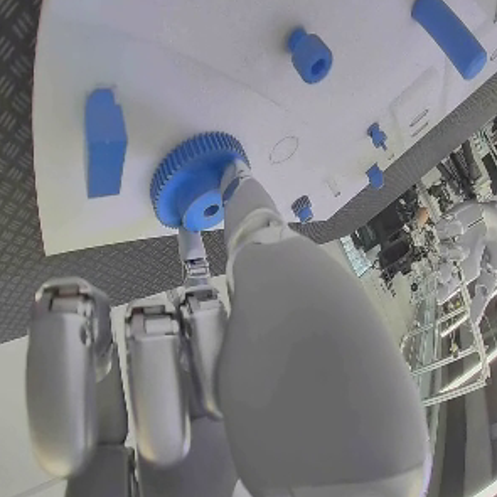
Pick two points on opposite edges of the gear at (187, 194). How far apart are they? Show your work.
True span ≈ 5.2 cm
Edge pixels: (173, 228), (215, 132)
Apparent span = √((215 − 173)² + (228 − 132)²) = 105 px
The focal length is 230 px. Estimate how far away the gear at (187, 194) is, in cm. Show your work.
Distance = focal length × true span / apparent span = 230 × 5.2 / 105 = 11.4 cm
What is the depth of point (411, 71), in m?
0.127
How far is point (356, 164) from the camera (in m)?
0.242
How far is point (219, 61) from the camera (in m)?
0.075
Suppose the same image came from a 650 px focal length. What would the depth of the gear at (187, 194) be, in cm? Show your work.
Distance = focal length × true span / apparent span = 650 × 5.2 / 105 = 32.2 cm
